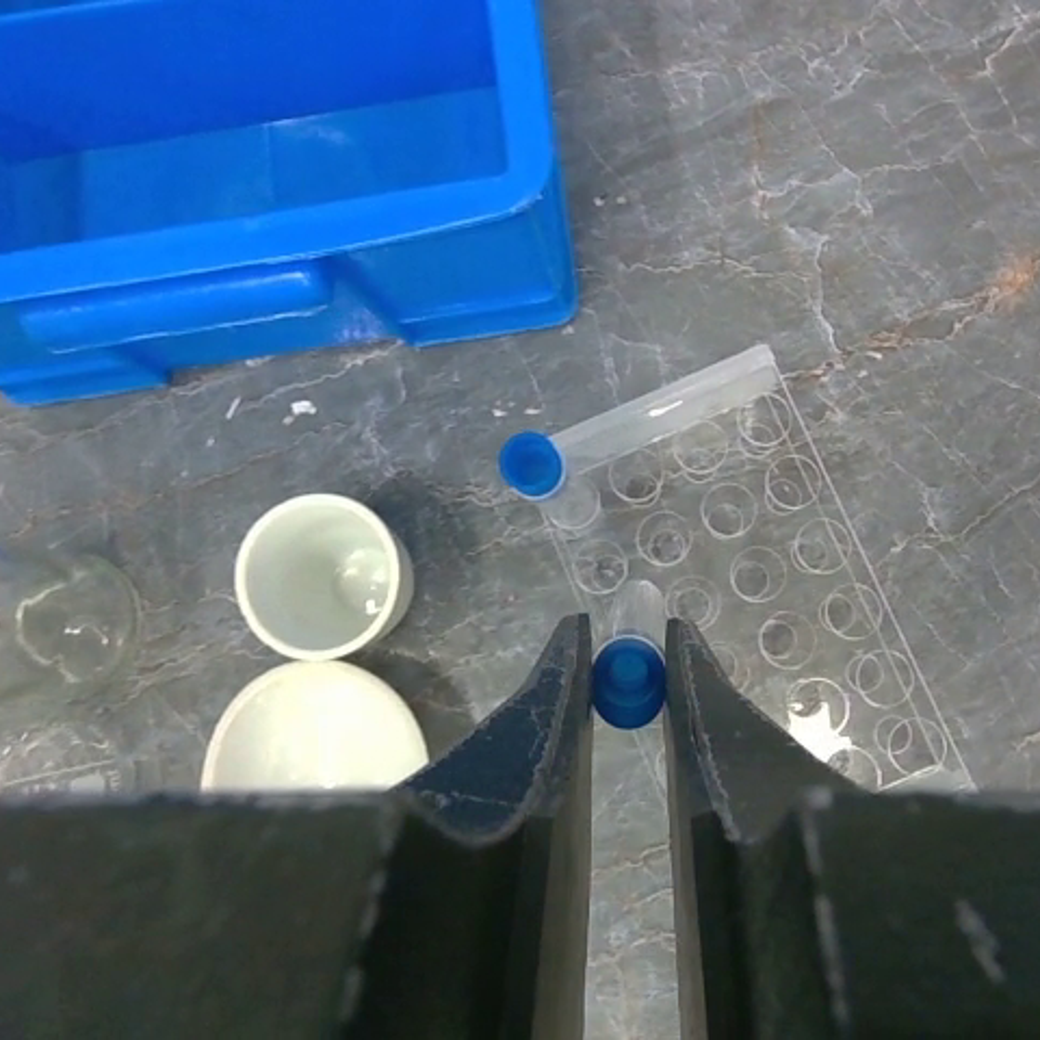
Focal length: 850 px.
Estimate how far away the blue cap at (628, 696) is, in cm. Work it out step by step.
Actual span ≈ 1.4 cm
Opposite edges: (628, 638), (628, 729)
Span in pixels = 729 - 638 = 91 px
Distance from the camera = focal length · actual span / span in pixels = 850 · 1.4 / 91 = 13.1 cm
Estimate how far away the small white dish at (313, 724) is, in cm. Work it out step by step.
Actual span ≈ 5.7 cm
Opposite edges: (217, 725), (417, 725)
Span in pixels = 417 - 217 = 200 px
Distance from the camera = focal length · actual span / span in pixels = 850 · 5.7 / 200 = 24.2 cm
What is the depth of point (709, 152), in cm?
27.7
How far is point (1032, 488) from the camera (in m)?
0.257
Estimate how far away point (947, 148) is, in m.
0.274
